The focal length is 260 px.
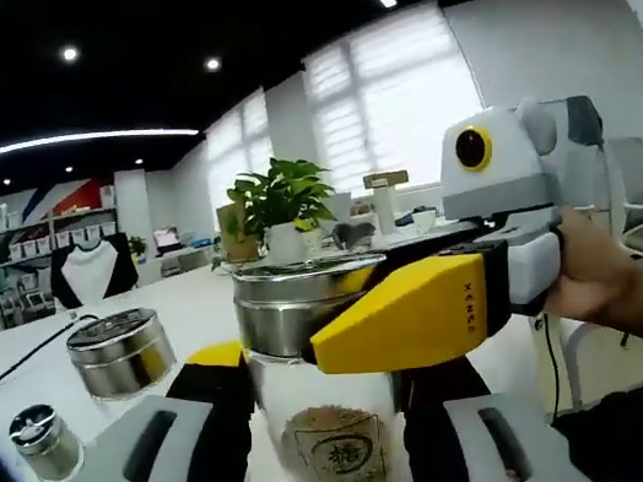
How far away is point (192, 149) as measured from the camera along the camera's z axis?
4215mm

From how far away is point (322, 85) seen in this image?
2444mm

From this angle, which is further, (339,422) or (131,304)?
(131,304)

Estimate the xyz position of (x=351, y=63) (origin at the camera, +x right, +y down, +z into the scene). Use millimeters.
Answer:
(299, -1821, 2192)

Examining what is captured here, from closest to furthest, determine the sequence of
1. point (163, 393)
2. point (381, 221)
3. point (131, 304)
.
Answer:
point (163, 393) < point (131, 304) < point (381, 221)

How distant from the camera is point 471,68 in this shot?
60.25 inches

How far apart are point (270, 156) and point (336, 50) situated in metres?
1.524

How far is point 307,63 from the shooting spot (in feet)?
8.120

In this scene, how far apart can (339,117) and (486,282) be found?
269.3 cm

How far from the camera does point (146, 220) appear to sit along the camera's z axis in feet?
13.821

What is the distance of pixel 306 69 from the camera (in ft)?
8.212

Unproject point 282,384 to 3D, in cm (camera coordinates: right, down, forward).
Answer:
(-1.2, 4.6, 7.3)

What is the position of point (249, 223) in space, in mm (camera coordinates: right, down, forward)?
(-246, -58, 864)

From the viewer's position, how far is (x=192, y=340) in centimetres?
34.7

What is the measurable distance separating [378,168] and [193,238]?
2.675m

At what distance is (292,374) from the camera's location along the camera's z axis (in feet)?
0.232

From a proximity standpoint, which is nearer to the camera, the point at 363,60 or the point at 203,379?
the point at 203,379

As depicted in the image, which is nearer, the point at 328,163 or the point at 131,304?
the point at 131,304

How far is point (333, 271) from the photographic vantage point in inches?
2.62

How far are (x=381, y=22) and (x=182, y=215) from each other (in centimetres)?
483.1

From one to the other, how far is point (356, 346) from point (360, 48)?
2.872m

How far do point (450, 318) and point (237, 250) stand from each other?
40.35 inches

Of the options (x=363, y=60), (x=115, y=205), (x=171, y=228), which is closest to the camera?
(x=363, y=60)
